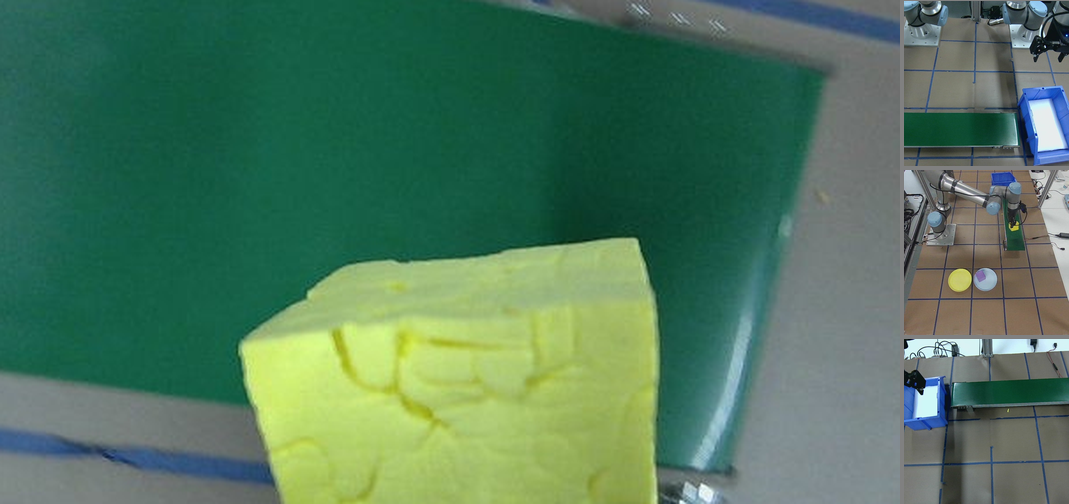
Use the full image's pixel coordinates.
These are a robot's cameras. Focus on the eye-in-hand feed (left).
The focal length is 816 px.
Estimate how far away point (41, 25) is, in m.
0.251
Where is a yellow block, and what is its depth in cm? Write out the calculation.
Pixel: (465, 442)
Edges: (280, 496), (656, 461)
Apparent size = sqrt((656 - 280)^2 + (496 - 461)^2) = 378 px
Physical size: about 5.6 cm
Depth = focal length * physical size / apparent size = 816 * 5.6 / 378 = 12.1 cm
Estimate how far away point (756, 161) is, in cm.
27.4
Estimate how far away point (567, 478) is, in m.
0.118
